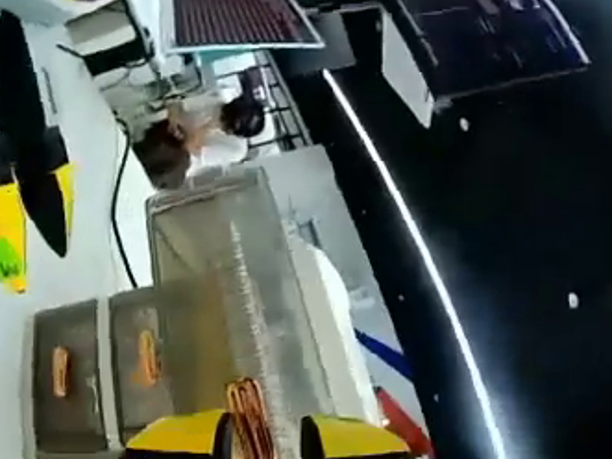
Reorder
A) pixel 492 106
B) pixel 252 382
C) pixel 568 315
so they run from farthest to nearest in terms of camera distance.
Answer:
pixel 492 106, pixel 568 315, pixel 252 382

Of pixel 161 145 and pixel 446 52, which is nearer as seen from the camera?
pixel 446 52

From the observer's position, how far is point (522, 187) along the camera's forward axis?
8.716 feet

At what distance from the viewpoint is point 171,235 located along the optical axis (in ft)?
0.54

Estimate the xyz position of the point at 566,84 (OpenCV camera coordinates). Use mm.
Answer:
(1681, -925, 1953)

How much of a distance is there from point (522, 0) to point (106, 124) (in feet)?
2.60

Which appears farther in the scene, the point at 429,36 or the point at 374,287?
the point at 374,287

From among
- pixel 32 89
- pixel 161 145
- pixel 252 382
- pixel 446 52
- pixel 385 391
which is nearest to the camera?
pixel 252 382

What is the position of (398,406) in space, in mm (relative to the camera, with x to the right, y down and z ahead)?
(1294, 2340, 4771)

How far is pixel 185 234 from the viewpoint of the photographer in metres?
0.17

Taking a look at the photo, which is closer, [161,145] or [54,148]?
[54,148]

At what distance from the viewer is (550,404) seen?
100.74 inches

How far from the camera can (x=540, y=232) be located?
2554 millimetres

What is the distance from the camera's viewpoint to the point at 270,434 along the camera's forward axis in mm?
118

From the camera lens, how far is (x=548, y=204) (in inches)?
95.08

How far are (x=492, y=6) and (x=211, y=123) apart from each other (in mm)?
1824

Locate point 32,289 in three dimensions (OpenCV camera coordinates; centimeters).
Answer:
(-22.2, 4.8, 26.0)

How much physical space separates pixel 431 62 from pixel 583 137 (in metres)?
2.12

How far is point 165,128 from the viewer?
6.908 ft

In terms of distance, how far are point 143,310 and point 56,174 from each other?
11.6 cm

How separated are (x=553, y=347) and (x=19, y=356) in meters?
3.28

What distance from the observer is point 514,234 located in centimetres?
286.4

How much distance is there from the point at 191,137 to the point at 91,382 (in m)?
2.07
